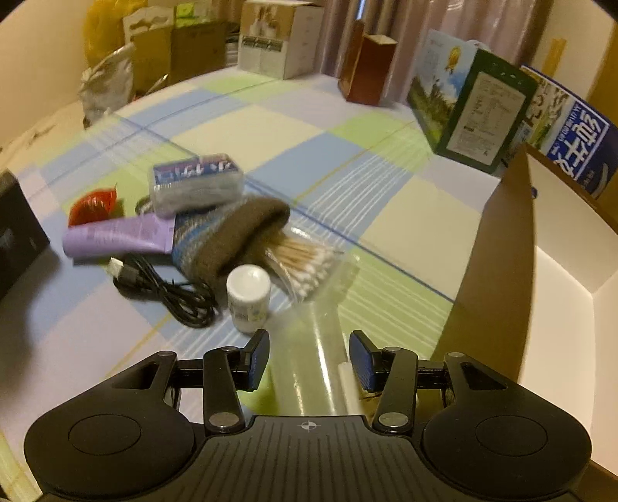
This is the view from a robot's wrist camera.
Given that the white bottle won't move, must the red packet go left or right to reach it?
right
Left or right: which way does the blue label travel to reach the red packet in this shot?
left
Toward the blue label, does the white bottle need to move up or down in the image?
up
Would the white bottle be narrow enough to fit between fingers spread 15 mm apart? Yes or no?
no
